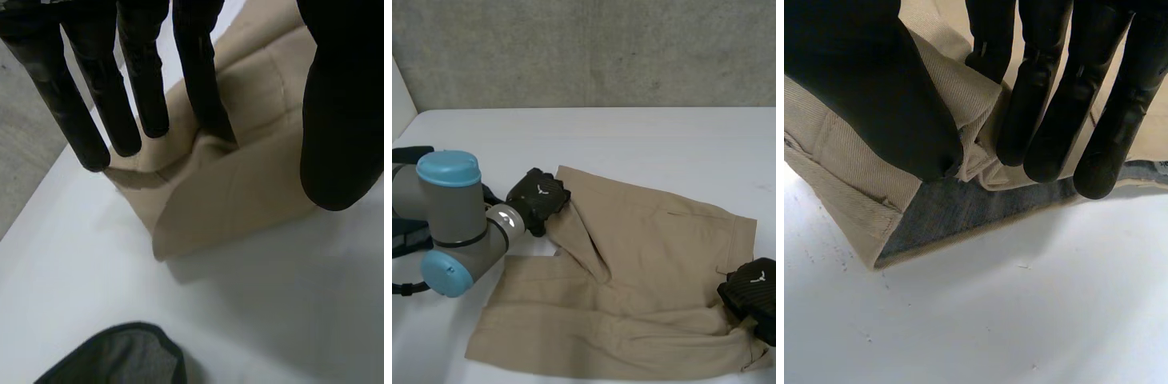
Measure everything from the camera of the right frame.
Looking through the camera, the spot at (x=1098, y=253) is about 6.8 in away.
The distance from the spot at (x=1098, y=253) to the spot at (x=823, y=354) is 5.4 in.
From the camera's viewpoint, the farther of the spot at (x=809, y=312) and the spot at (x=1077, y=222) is the spot at (x=1077, y=222).
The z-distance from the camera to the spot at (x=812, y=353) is 4.8 in.
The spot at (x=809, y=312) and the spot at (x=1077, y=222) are 5.3 in apart.
